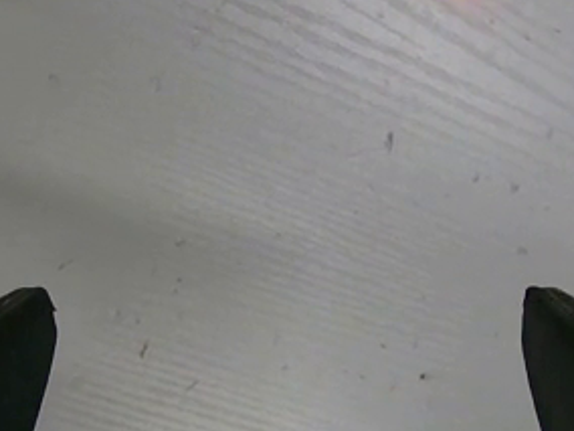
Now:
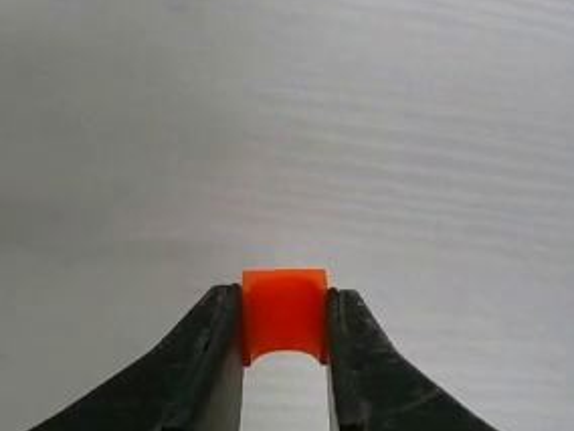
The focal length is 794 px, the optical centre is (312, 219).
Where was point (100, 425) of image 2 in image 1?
on the gripper
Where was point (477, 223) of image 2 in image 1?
out of view
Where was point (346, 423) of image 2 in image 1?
on the gripper
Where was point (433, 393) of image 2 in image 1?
on the gripper
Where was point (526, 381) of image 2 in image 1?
out of view
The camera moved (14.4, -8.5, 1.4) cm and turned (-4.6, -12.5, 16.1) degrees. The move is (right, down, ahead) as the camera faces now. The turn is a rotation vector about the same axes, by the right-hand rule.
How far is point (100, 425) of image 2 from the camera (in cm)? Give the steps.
Same point in image 1: it moves with the camera, so can't triangulate
Estimated depth ≈ 8.3 cm
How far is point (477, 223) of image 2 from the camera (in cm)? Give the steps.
Same point in image 1: out of view, so can't triangulate
Estimated depth ≈ 20.8 cm
